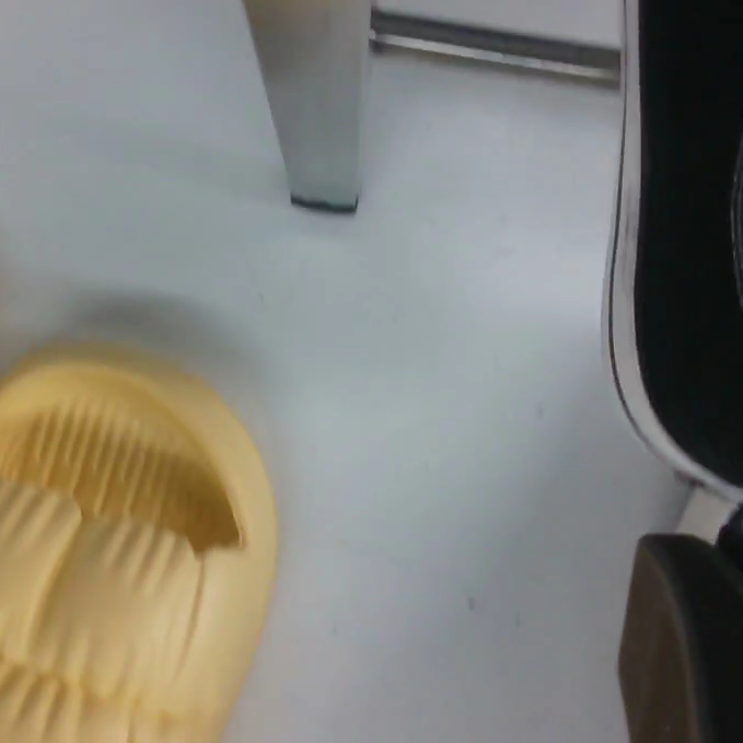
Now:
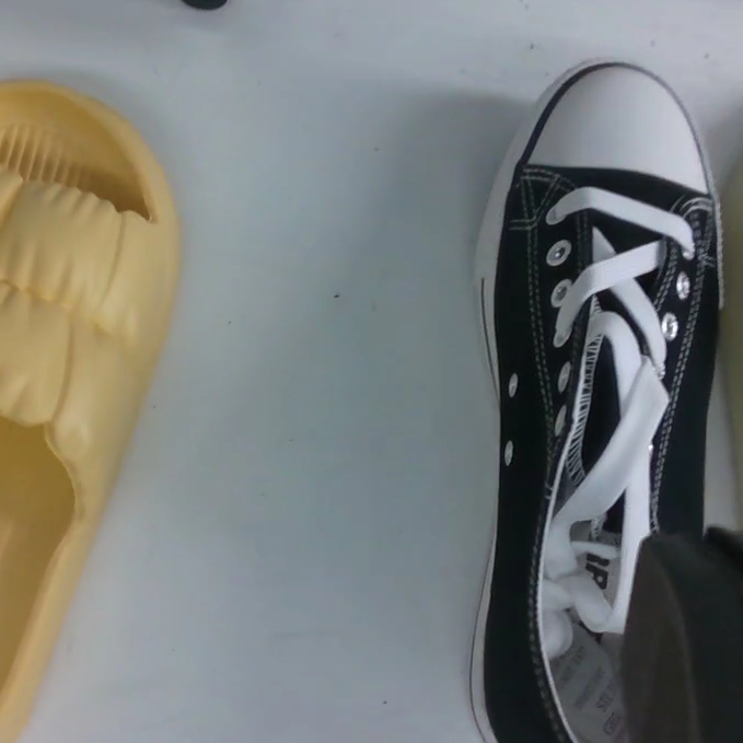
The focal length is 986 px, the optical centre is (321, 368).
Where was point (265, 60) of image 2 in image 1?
[398, 279]
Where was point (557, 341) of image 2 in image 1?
out of view
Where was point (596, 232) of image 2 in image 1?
out of view
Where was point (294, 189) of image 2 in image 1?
[423, 462]
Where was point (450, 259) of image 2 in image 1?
[615, 567]
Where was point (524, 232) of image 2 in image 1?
hidden
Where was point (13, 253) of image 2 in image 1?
[61, 647]
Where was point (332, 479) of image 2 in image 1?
out of view
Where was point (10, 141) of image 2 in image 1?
[72, 416]
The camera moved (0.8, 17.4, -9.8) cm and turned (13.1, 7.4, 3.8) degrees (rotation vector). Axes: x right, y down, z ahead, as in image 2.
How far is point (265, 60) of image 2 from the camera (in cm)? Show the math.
Same point in image 1: (398, 279)
Lens distortion: small
Without the rotation = (398, 279) rotated by (-13.1, -7.4, -3.8) degrees = (272, 505)
Shift in y = 505 - 60 = 445 px
Pixels from centre = 505 - 368 = 137 px
Depth = (focal length * move down - pixels from centre * move ahead) / shift = (986 * 17.4 - 137 * (-9.8)) / 445 = (17156.4 - (-1342.6)) / 445 = 18499 / 445 = 41.6 cm
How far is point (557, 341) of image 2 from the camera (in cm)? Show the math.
Same point in image 1: out of view, so can't triangulate
Depth by eye ~ 32.0 cm
